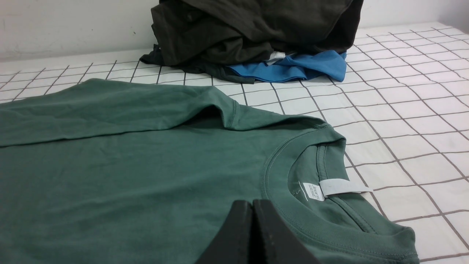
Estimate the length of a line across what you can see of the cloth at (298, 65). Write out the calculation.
Physical span ≈ 19.3 cm
Edge pixels: (230, 67), (346, 65)
Span in pixels = √((346 - 230)² + (67 - 65)²) = 116 px
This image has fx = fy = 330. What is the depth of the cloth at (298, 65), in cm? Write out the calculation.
Depth = focal length · physical span / span in pixels = 330 · 19.3 / 116 = 54.9 cm
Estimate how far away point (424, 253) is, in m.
0.265
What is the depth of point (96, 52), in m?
0.768
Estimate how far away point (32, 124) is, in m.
0.471
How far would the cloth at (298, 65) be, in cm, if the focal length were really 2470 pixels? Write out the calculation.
Depth = focal length · physical span / span in pixels = 2470 · 19.3 / 116 = 411.0 cm
